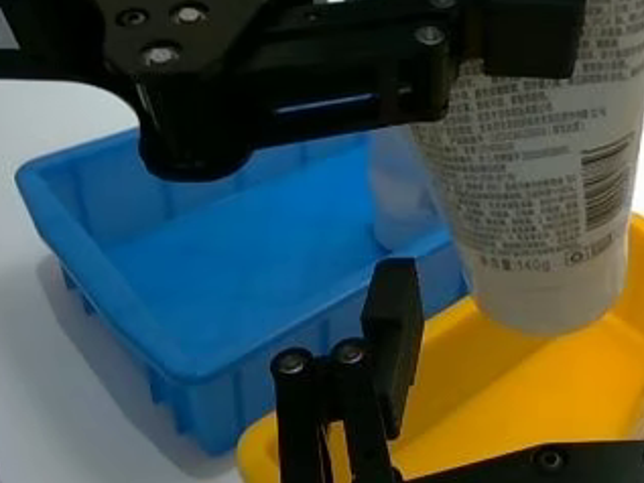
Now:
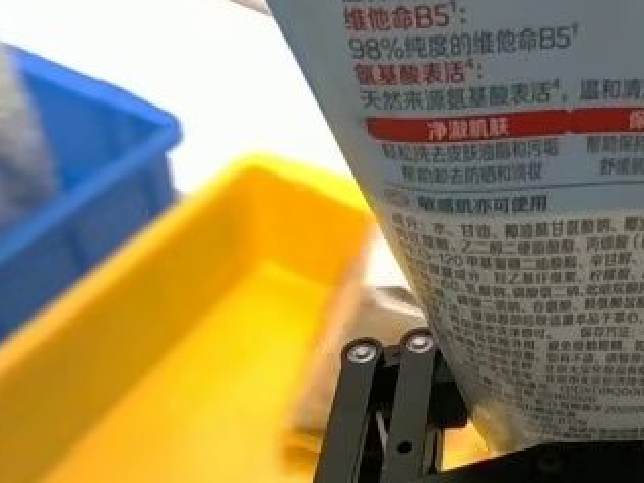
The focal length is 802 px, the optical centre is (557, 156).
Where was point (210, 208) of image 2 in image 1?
hidden
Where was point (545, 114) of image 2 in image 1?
moved
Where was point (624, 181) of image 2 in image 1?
moved
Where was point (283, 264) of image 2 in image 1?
[621, 316]
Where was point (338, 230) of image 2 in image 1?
out of view
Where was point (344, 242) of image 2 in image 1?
out of view
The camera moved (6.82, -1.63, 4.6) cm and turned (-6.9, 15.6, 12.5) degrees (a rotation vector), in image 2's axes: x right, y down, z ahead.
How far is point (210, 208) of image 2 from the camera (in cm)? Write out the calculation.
In image 1: hidden, so can't triangulate
Estimated depth ≈ 37.4 cm
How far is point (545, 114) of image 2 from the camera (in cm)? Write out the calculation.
In image 1: it moved, so can't triangulate
Estimated depth ≈ 7.8 cm
